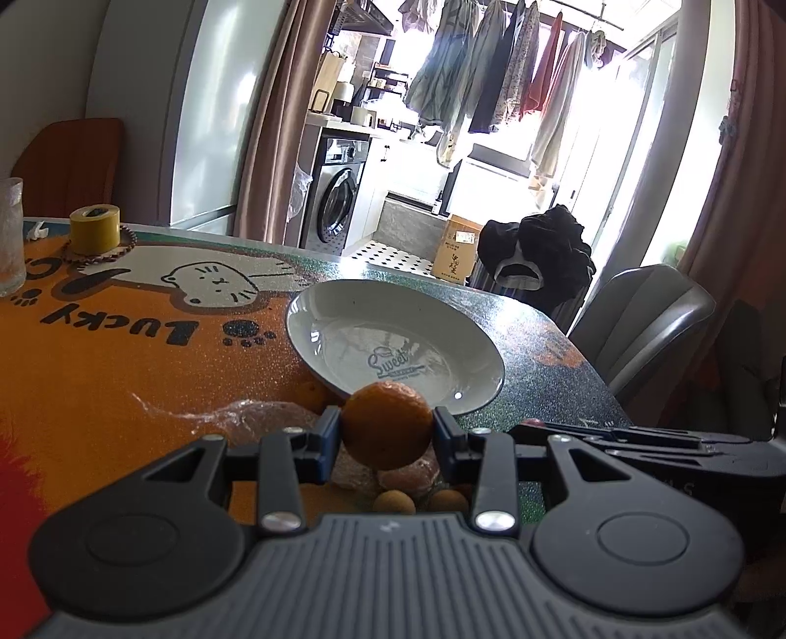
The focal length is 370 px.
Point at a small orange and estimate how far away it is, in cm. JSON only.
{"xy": [386, 420], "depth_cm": 12.9}
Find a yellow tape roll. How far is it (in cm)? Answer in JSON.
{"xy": [94, 225], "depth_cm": 34.9}
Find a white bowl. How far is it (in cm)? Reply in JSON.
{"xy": [358, 334], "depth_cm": 36.6}
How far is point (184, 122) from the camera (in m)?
0.734
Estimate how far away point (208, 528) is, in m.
0.052
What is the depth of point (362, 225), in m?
2.529
